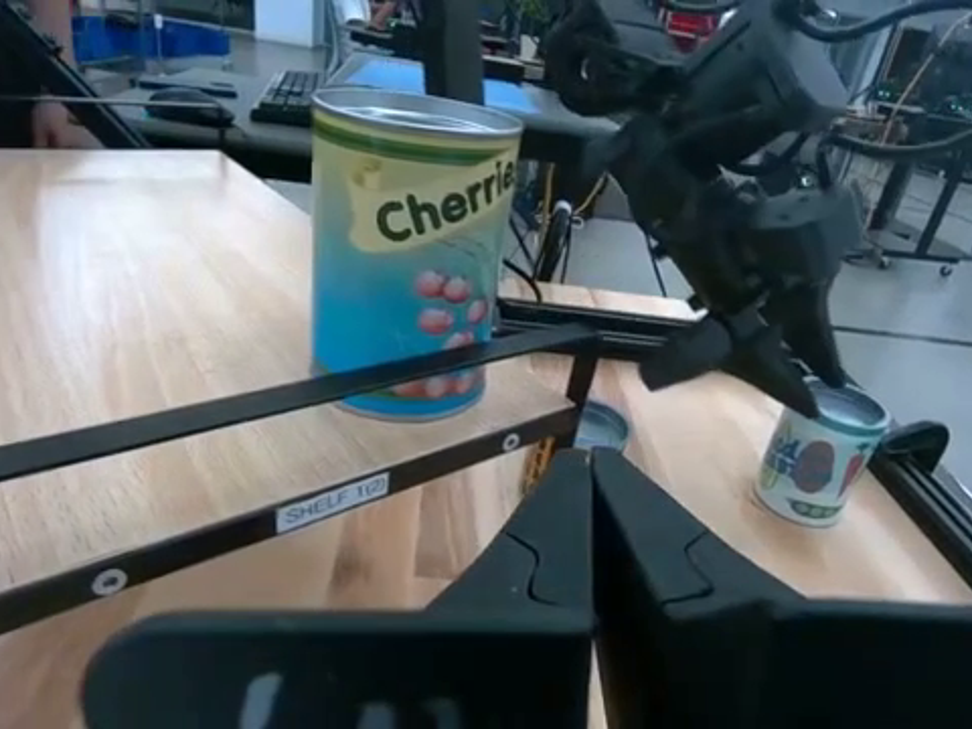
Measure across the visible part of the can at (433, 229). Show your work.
Actual size ~ 6.1 cm
Edge pixels: (314, 229), (503, 229)
Apparent size = 503 - 314 = 189 px
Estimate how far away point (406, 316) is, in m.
0.215
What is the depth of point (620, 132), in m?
0.406
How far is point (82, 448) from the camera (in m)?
0.144
